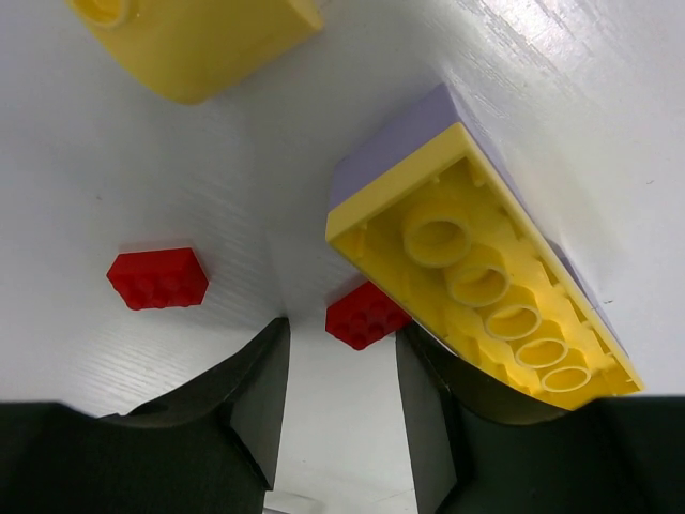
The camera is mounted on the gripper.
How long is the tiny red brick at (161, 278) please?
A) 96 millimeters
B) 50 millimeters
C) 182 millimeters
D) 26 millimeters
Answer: D
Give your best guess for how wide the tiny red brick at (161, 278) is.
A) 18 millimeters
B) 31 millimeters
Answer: A
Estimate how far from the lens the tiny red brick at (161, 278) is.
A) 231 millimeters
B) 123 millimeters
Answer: B
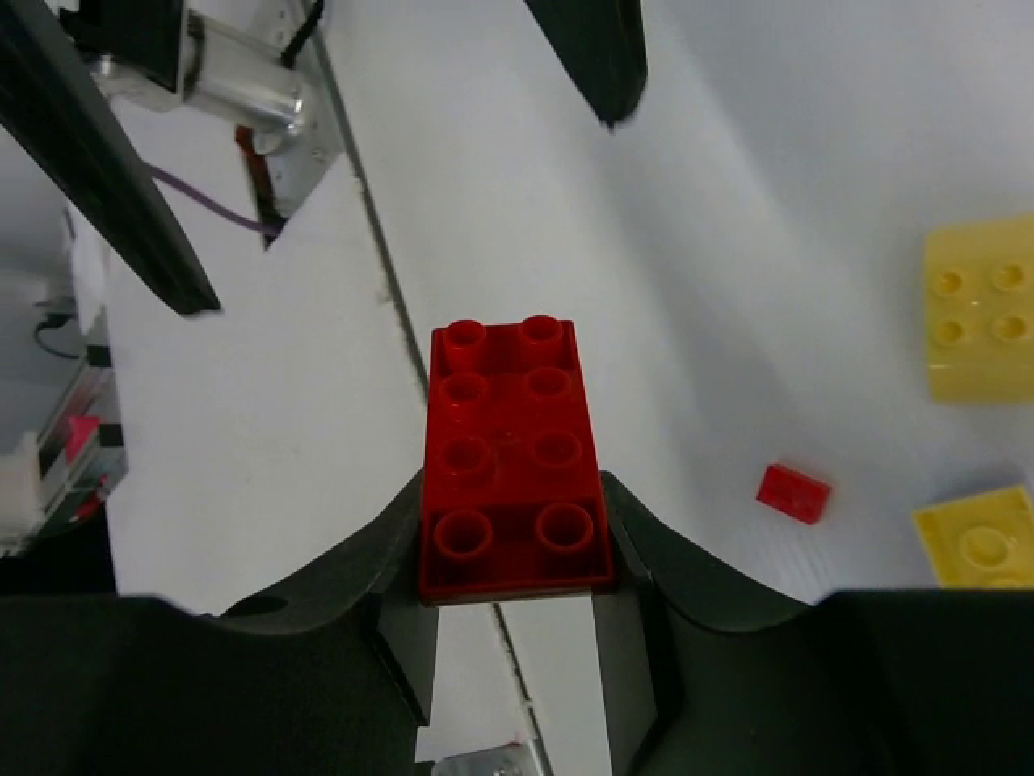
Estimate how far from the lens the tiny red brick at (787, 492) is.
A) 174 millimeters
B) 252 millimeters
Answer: B
